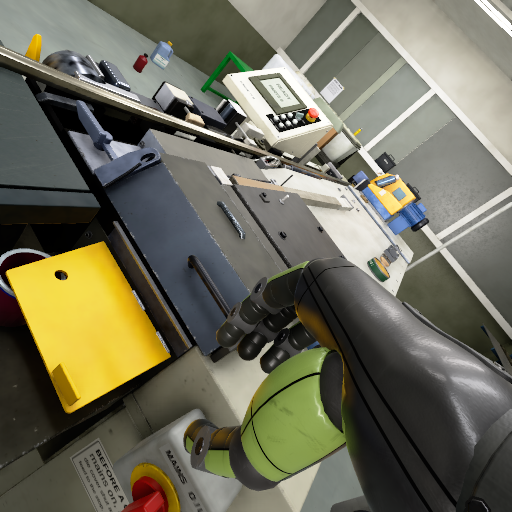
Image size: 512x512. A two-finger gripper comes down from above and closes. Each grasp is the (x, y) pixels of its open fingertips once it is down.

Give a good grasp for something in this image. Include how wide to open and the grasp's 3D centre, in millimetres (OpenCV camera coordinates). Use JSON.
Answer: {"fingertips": [[48, 395], [78, 380]], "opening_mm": 27, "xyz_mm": [-167, 114, 281]}

